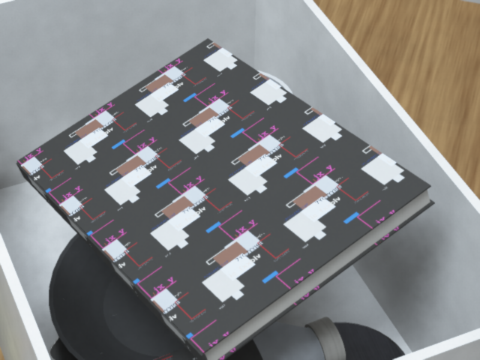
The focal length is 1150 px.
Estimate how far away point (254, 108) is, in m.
0.708
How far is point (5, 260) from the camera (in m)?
0.609
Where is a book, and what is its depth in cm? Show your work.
Location: (221, 196)
Opposite edges: (110, 267), (320, 112)
Size in the image = sqrt((320 - 110)^2 + (267 - 112)^2) = 261 px
Actual size ≈ 15.6 cm
Distance from the camera = focal length * actual size / size in the image = 1150 * 15.6 / 261 = 68.7 cm
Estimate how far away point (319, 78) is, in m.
0.796
